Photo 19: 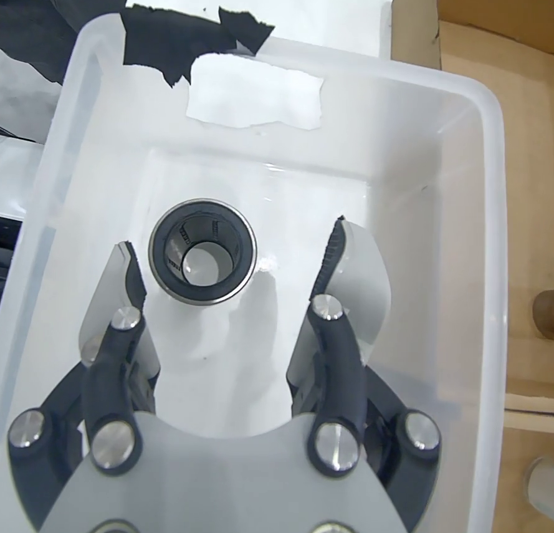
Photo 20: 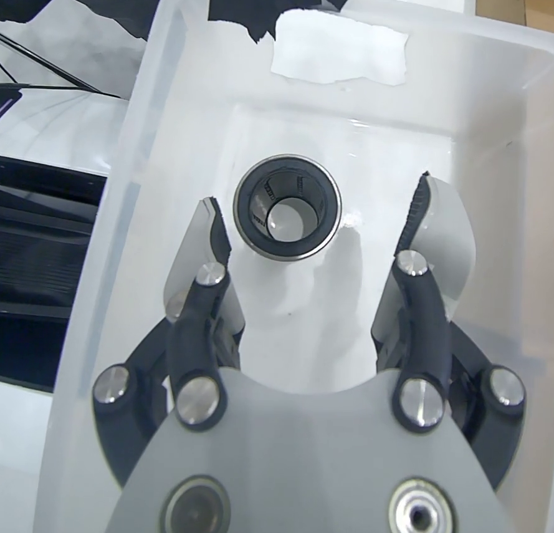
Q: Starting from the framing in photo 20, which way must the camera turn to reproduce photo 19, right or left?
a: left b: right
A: b
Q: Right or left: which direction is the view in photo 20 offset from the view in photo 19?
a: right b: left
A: b
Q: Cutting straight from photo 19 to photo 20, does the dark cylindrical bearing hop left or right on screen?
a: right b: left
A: a
